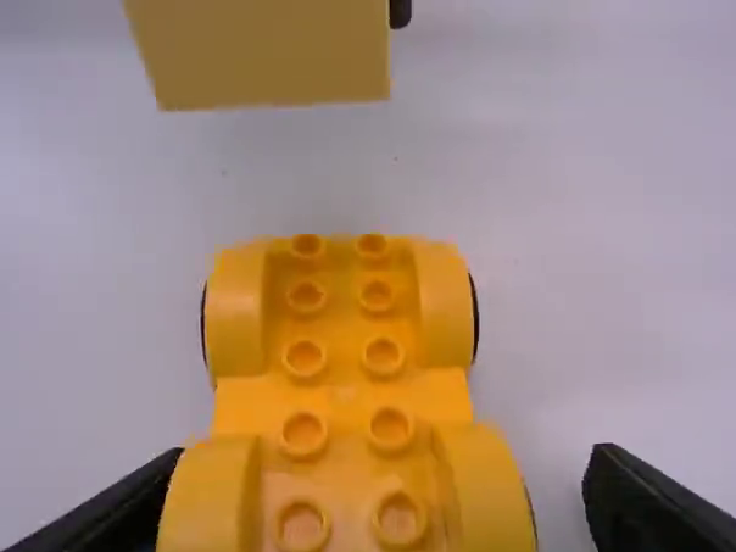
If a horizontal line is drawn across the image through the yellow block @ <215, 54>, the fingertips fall below it.
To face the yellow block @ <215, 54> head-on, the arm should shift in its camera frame up.
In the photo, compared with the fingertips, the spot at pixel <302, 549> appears lower.
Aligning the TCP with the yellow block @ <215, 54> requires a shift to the left.
